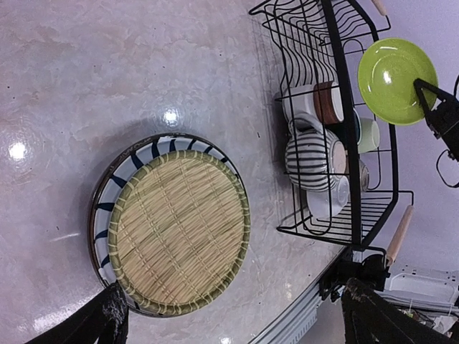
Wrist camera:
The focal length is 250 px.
**Which side border of the image, right or left, has less space between it and the black-and-white striped plate @ [140, 153]?**
left

**In the picture, is moving to the mug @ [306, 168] from the centre a move away from or towards the left edge?**
away from

**If the gripper slid straight sideways into the mug, which side of the mug, as the camera sees it, would not take the hit, right or left?**
right

